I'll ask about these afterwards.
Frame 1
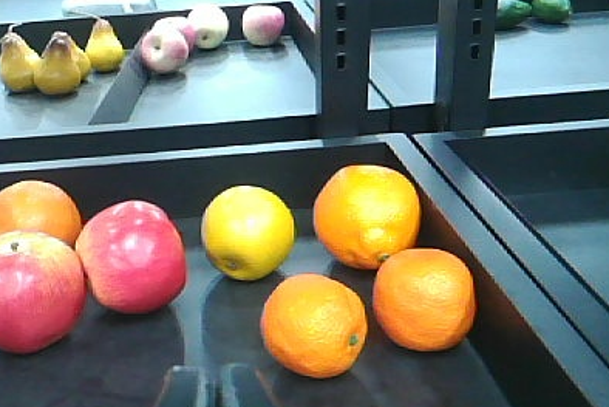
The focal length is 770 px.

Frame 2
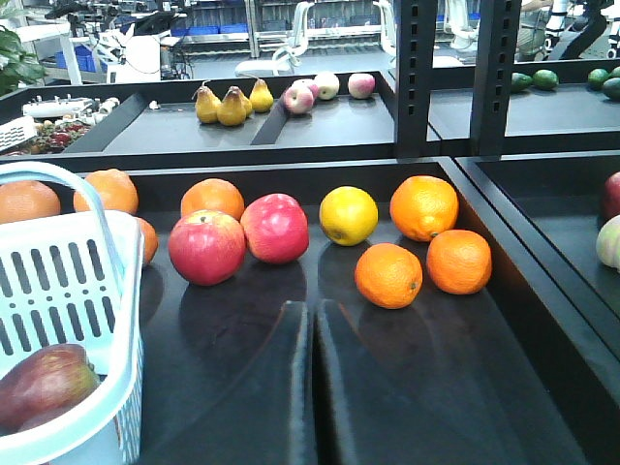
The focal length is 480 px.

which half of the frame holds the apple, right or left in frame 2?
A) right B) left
B
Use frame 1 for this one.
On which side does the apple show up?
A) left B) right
A
